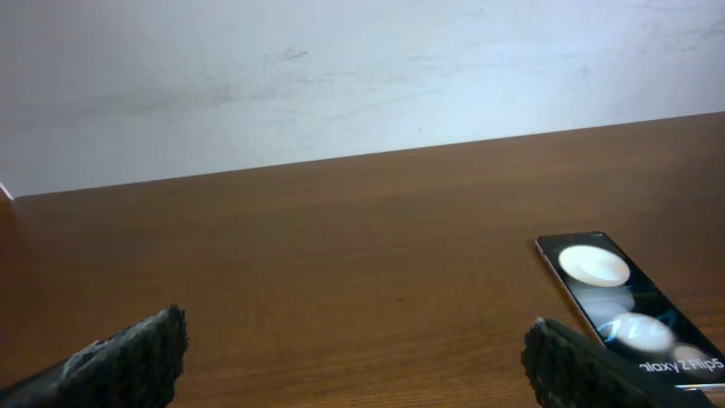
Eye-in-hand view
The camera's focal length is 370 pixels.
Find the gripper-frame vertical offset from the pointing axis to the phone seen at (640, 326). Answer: It's 131 mm down in the gripper's frame.
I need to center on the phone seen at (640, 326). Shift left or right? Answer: My answer: right.
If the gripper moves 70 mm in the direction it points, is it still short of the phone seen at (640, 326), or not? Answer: yes
